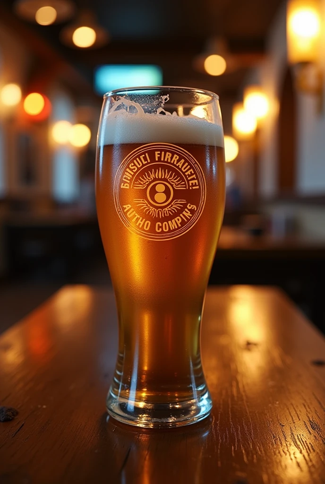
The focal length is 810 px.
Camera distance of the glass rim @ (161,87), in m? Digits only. 0.486
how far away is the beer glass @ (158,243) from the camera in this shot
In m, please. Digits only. 0.488
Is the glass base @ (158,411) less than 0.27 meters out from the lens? No.
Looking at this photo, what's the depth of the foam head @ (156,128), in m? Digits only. 0.487
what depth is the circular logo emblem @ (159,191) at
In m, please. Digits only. 0.479
